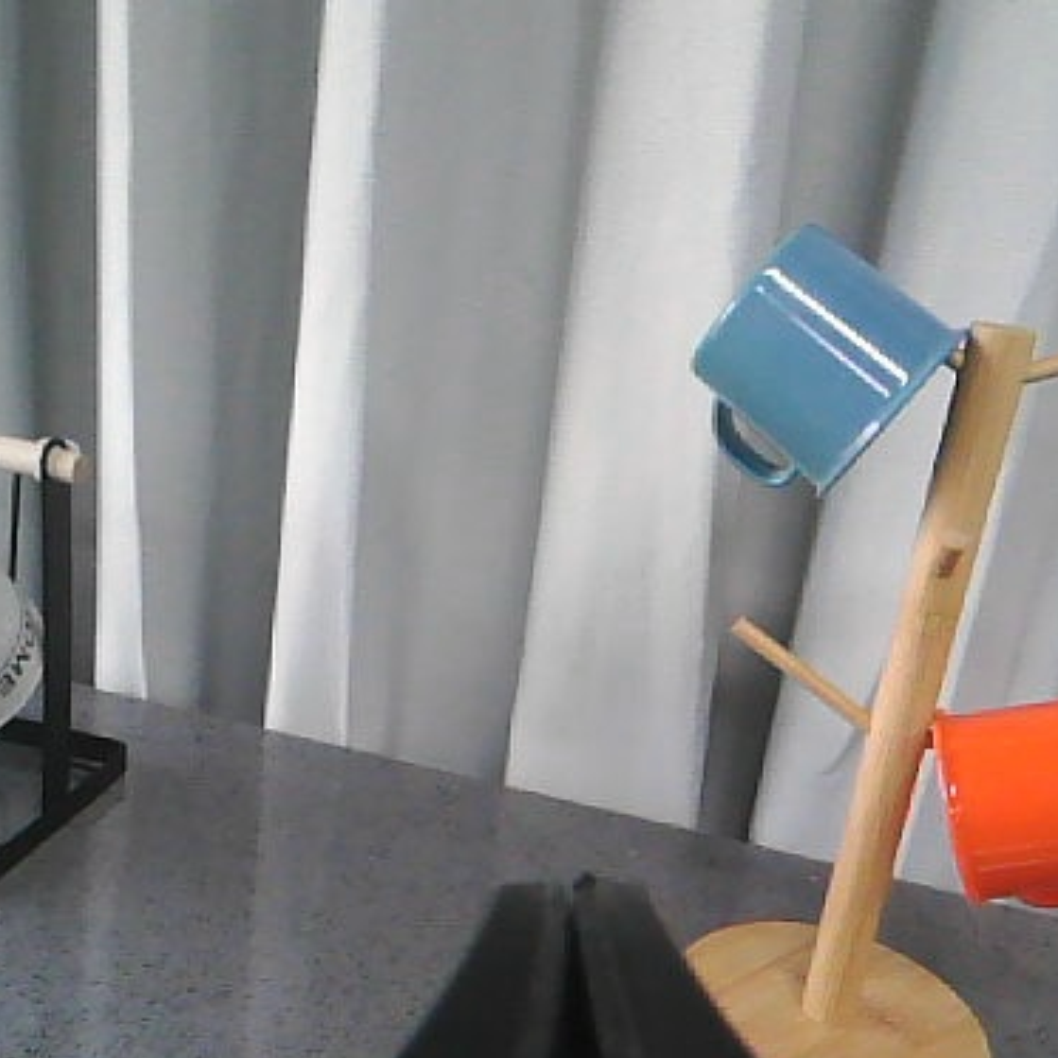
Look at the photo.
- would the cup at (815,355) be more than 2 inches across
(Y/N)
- Y
